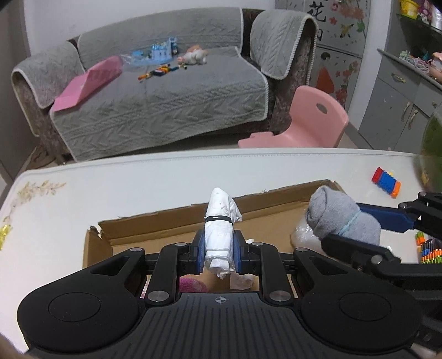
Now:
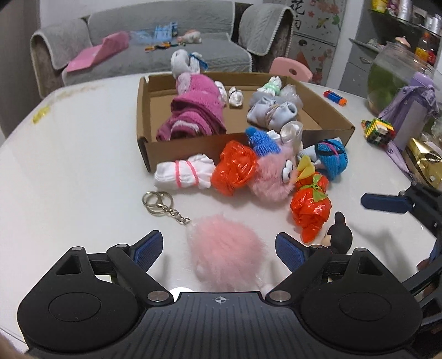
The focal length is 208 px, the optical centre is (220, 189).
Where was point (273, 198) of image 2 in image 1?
out of view
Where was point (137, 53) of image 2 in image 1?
[129, 84]
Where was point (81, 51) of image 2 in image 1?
[70, 81]
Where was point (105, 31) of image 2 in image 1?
[97, 54]
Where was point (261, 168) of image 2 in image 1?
out of view
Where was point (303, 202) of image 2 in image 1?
out of view
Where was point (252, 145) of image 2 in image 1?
out of view
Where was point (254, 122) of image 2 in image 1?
hidden
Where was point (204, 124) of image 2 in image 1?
out of view
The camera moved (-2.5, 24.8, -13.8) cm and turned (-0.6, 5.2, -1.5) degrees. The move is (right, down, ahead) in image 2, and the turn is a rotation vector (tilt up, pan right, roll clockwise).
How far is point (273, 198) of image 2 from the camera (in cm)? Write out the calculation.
Match in image 1: out of view, so can't triangulate
Depth by eye: about 20.9 cm
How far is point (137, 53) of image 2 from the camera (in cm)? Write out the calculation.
Match in image 1: (129, 84)
Lens distortion: too large to triangulate
Depth by eye: about 94.0 cm
